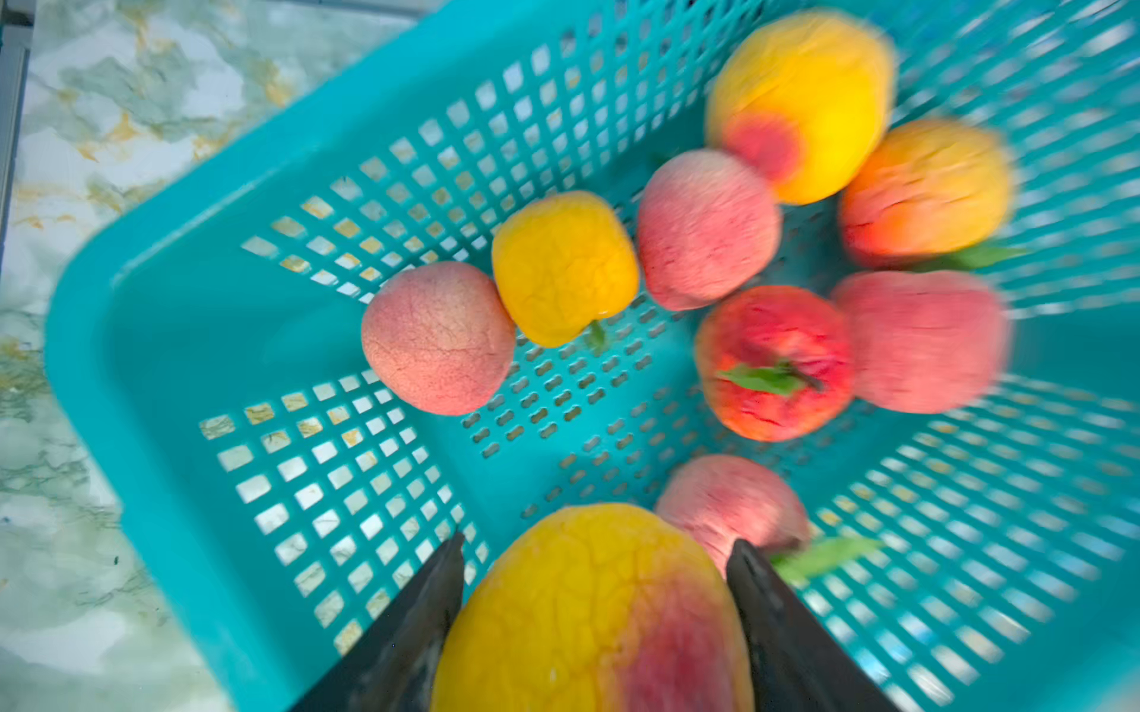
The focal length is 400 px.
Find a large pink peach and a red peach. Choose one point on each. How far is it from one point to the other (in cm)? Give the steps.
Large pink peach: pixel (437, 332), depth ≈ 15.1 cm
Red peach: pixel (928, 322), depth ≈ 16.0 cm
Difference across the image ≈ 19.4 cm
Depth difference = 16.0 - 15.1 = 0.9 cm
Distance = √(difference across the image² + depth difference²) = √(19.4² + 0.9²) = 19.4 cm
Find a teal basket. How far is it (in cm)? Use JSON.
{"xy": [294, 488], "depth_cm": 12.6}
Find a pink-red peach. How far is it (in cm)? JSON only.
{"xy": [726, 498], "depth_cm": 15.9}
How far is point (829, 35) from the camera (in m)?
0.15
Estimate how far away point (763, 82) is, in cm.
16.7
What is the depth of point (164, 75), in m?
0.20
